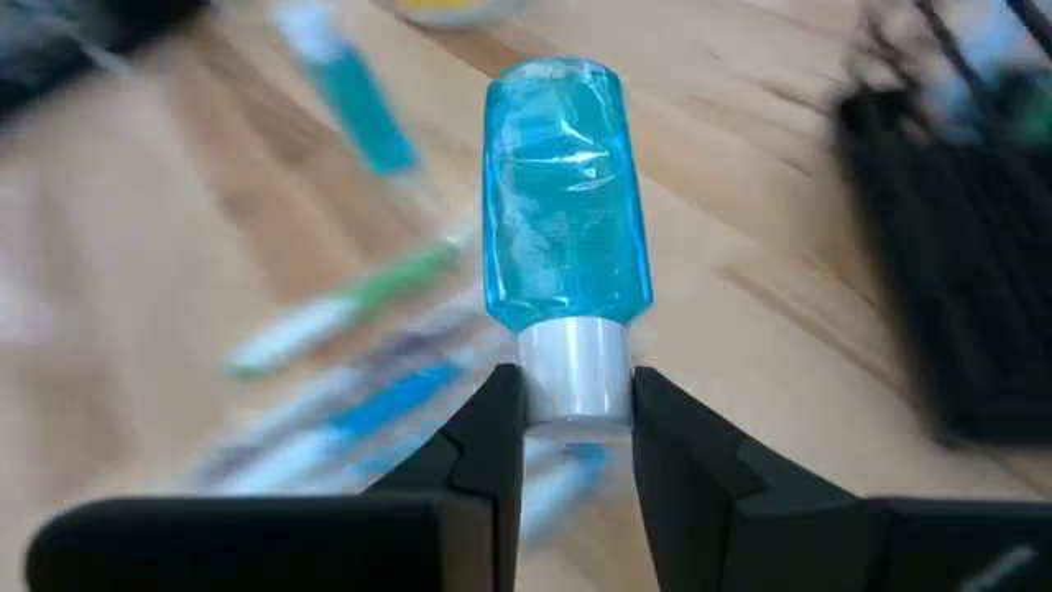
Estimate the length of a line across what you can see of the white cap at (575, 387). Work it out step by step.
Actual span ≈ 2.4 cm
Opposite edges: (573, 317), (577, 441)
Span in the image = √((577 − 573)² + (441 − 317)²) = 124 px
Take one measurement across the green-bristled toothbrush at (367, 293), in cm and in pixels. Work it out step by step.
Actual span ≈ 13.2 cm
Opposite edges: (228, 369), (473, 237)
Span in the image = √((473 − 228)² + (369 − 237)²) = 278 px
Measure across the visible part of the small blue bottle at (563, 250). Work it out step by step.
Actual span ≈ 3.5 cm
Opposite edges: (484, 258), (645, 242)
Span in the image = √((645 − 484)² + (258 − 242)²) = 162 px
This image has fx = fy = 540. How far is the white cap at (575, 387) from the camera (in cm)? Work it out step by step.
Depth = focal length × actual span / span in the image = 540 × 2.4 / 124 = 10.5 cm
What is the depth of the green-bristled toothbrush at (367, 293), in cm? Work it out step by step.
Depth = focal length × actual span / span in the image = 540 × 13.2 / 278 = 25.6 cm
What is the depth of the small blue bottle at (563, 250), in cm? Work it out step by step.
Depth = focal length × actual span / span in the image = 540 × 3.5 / 162 = 11.7 cm
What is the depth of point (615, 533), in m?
0.176
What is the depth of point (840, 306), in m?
0.198
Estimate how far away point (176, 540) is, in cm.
3.5
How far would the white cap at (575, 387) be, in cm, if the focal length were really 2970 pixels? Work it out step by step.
Depth = focal length × actual span / span in the image = 2970 × 2.4 / 124 = 57.5 cm
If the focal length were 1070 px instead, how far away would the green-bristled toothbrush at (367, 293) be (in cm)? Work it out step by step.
Depth = focal length × actual span / span in the image = 1070 × 13.2 / 278 = 50.8 cm
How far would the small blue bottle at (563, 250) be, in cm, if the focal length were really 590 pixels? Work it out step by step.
Depth = focal length × actual span / span in the image = 590 × 3.5 / 162 = 12.7 cm
